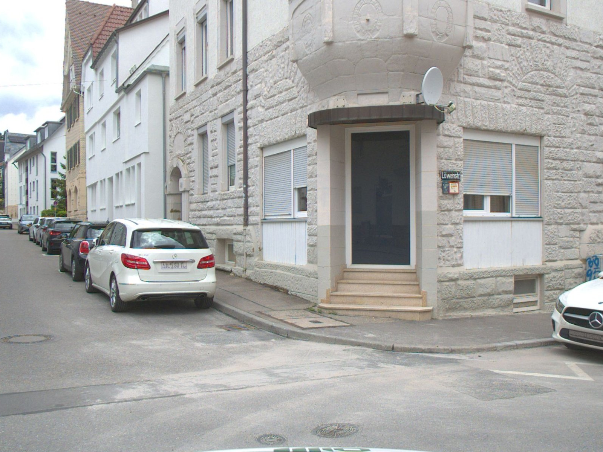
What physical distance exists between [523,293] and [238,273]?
6.44 m

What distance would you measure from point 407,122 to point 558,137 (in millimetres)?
3742

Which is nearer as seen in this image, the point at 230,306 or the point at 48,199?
the point at 230,306

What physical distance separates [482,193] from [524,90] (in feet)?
6.91

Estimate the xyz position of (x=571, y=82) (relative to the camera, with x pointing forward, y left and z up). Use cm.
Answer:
(1231, -542, 274)

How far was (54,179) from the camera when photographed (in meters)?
66.1

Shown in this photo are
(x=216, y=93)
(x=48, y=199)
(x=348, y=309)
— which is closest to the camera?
(x=348, y=309)

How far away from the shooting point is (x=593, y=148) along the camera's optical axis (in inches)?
502

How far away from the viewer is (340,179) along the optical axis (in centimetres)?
1077

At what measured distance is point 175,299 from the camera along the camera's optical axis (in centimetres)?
1042

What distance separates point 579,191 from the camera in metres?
12.5

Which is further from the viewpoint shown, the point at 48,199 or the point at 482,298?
the point at 48,199

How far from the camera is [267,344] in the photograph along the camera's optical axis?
822cm

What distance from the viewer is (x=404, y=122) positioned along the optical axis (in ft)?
35.7

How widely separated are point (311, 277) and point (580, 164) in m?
5.98

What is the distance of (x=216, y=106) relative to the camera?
53.1ft

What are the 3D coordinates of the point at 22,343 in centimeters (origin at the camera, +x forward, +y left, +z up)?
(773, 357, -144)

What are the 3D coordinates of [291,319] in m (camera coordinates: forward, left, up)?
(9.60, 0.15, -1.40)

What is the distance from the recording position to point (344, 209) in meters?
10.9

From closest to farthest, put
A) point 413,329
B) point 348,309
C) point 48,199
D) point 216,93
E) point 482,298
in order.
1. point 413,329
2. point 348,309
3. point 482,298
4. point 216,93
5. point 48,199

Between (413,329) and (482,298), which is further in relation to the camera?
(482,298)

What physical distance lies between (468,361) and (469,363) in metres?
0.06

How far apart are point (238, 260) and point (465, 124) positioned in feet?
21.2
